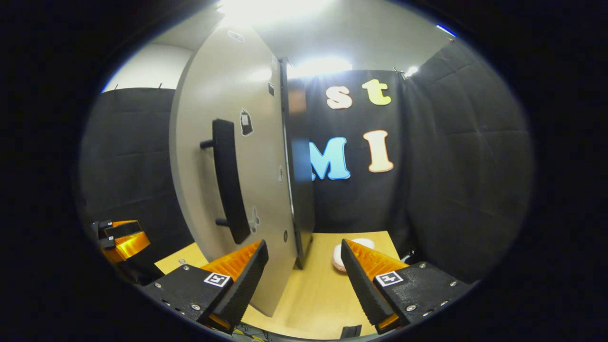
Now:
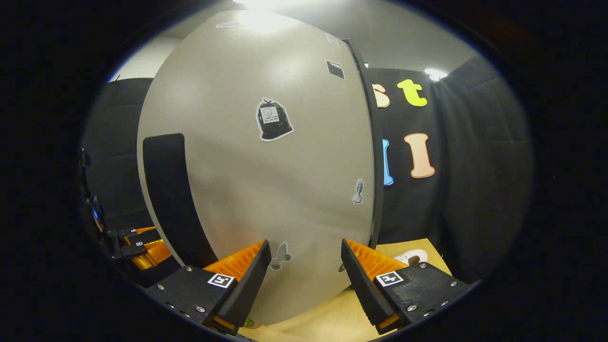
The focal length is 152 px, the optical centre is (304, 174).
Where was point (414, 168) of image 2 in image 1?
[372, 163]
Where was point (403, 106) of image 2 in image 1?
[365, 105]
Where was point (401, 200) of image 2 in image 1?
[359, 193]
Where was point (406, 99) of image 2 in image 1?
[369, 99]
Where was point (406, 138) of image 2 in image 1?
[365, 136]
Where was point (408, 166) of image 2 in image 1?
[366, 162]
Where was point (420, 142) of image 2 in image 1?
[379, 139]
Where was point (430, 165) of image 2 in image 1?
[388, 159]
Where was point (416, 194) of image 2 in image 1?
[375, 187]
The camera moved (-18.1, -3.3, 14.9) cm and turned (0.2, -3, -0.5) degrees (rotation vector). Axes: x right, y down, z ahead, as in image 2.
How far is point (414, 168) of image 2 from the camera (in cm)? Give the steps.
Same point in image 1: (372, 163)
Lens distortion: too large to triangulate
Depth ≈ 74.8 cm
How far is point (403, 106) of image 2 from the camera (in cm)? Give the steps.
Same point in image 1: (365, 105)
Lens distortion: too large to triangulate
Depth ≈ 79.4 cm
